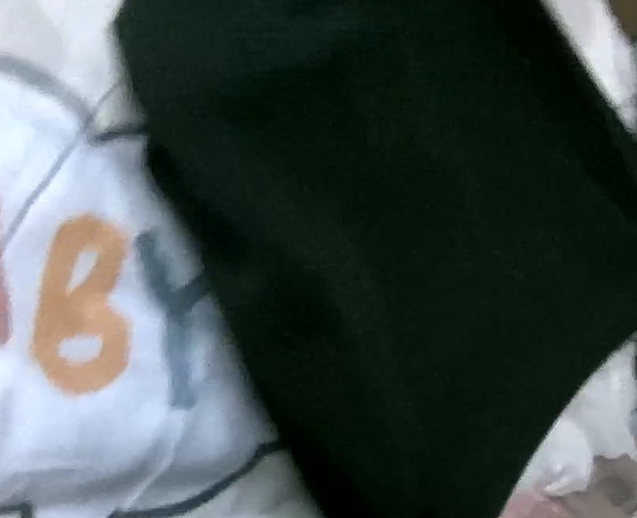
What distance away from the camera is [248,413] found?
0.177m

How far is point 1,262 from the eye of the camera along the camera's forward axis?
0.468 ft

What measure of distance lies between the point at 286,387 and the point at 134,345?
0.050 meters

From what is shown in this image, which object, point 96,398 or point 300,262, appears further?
point 300,262

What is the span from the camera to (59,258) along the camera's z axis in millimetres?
155

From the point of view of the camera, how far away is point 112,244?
0.545 ft

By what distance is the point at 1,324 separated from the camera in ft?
0.455

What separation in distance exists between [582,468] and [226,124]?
0.980ft

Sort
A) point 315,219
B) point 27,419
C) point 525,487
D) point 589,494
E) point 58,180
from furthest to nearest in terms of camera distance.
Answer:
point 589,494 > point 525,487 > point 315,219 > point 58,180 > point 27,419

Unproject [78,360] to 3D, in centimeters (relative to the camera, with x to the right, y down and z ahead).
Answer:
(-6.7, 2.5, 15.1)

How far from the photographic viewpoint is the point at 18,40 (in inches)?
6.00

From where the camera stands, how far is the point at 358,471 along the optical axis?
0.177 m

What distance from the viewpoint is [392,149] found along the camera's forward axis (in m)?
0.243

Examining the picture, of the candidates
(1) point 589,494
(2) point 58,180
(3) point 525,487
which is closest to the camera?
(2) point 58,180

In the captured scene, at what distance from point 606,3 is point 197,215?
1.847 feet

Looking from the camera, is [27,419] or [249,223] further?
[249,223]

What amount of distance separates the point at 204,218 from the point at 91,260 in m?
0.038

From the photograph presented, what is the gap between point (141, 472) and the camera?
15.1 cm

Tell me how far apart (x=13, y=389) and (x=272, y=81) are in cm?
13.5

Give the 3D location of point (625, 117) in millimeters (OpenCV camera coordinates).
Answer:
(281, -147, 486)

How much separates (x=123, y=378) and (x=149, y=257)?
38 mm

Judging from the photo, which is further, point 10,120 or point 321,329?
point 321,329

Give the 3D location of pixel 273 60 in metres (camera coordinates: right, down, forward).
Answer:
(-0.018, -0.074, 0.208)
